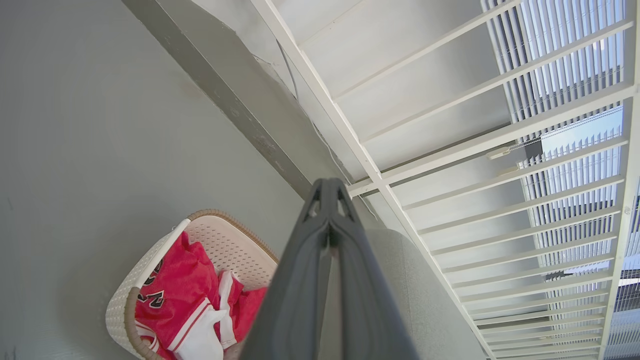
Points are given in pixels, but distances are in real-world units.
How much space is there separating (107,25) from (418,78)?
953 millimetres

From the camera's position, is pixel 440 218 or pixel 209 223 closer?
pixel 209 223

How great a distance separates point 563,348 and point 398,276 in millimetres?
1975

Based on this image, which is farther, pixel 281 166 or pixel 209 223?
pixel 281 166

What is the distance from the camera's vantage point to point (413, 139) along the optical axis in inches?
42.93

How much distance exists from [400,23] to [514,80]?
0.41 m

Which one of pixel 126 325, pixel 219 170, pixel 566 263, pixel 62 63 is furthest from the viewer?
pixel 566 263

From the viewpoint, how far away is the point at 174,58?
620 mm

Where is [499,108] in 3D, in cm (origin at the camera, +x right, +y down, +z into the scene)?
(72.8, -25.8, 96.2)

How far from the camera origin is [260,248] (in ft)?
1.55

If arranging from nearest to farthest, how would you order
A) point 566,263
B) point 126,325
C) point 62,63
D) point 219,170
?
1. point 126,325
2. point 62,63
3. point 219,170
4. point 566,263

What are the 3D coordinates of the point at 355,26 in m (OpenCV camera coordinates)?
(0.129, -0.518, 0.856)

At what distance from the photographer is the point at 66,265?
327mm

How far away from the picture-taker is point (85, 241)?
1.162 ft

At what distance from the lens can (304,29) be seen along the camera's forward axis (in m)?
0.86

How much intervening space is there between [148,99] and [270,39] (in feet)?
1.60

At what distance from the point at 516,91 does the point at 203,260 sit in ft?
3.28

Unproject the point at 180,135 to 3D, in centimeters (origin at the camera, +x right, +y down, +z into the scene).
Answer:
(-32.4, -8.7, 56.4)

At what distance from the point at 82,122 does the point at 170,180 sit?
0.18 m

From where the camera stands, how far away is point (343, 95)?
0.77 meters

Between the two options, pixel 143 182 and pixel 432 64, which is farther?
pixel 432 64

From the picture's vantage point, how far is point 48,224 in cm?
32.5

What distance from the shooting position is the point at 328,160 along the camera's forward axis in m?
1.04
